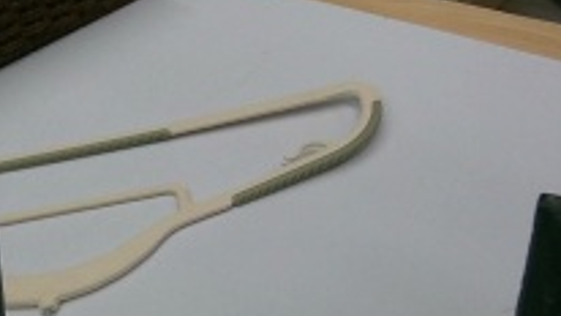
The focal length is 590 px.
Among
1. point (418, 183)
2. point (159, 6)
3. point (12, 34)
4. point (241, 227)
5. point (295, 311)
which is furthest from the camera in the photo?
point (159, 6)

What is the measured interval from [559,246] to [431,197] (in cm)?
23.7

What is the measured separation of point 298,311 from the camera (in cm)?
26.6

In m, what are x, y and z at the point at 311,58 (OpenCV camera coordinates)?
(0.021, -0.073, 0.445)

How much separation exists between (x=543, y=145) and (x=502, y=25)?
19.0cm

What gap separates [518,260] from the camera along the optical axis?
28.9cm

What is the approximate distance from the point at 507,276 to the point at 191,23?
331mm

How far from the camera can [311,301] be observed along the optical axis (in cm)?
27.1

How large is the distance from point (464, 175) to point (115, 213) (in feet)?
0.63

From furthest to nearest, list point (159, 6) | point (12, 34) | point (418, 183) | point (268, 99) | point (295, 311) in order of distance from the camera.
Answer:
point (159, 6), point (12, 34), point (268, 99), point (418, 183), point (295, 311)

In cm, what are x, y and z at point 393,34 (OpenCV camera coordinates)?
(8.4, -9.4, 46.8)

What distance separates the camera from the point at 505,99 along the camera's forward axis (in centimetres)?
39.4

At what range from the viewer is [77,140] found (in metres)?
0.38

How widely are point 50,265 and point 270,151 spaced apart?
14.4 cm

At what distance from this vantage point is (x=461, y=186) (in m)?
0.33

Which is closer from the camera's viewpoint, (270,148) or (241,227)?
(241,227)

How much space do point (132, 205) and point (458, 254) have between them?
0.563 feet

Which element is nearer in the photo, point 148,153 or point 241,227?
point 241,227

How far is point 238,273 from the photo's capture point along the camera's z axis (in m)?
0.28

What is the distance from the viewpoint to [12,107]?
411 mm

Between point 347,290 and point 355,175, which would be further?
point 355,175

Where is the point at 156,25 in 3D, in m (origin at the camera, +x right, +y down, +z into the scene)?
(-0.107, -0.113, 0.504)

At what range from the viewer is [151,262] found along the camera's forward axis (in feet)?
0.96
